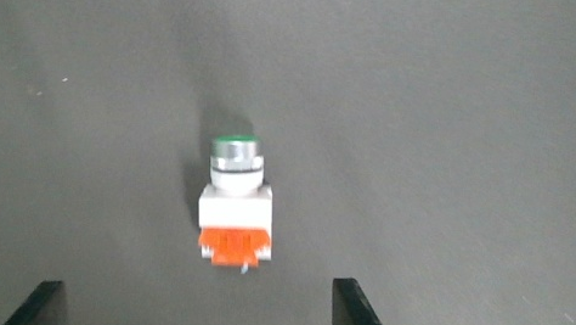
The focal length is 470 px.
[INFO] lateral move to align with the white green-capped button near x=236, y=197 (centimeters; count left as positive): -1.3
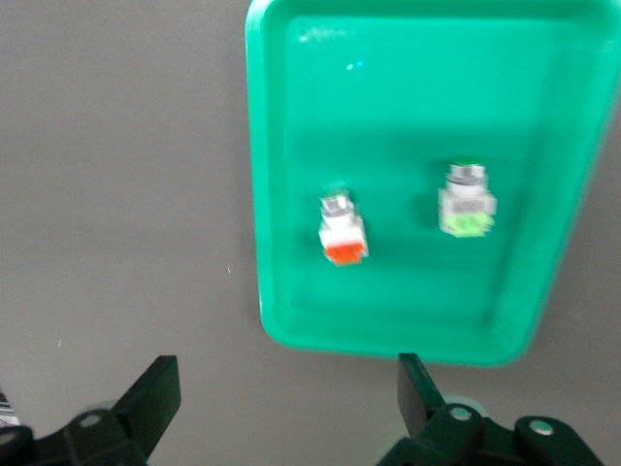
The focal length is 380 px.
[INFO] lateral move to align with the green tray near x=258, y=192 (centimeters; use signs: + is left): +3.7
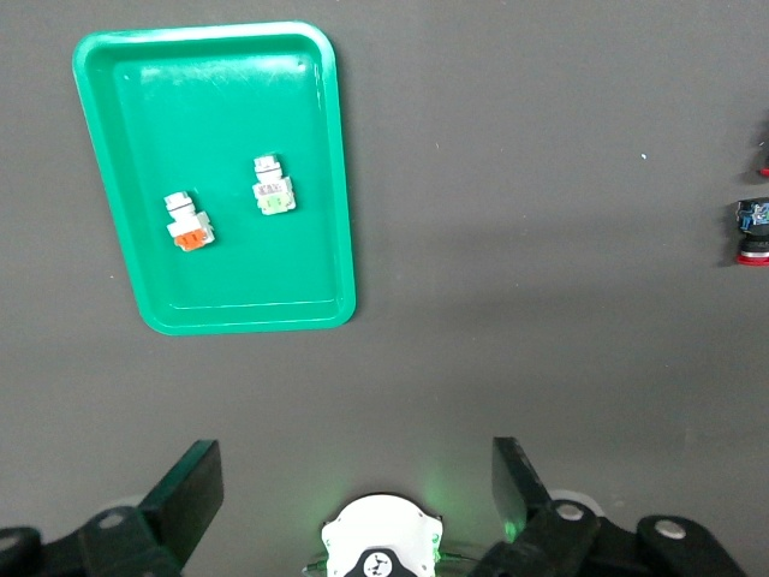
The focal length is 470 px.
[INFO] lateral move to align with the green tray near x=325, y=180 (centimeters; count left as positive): +6.2
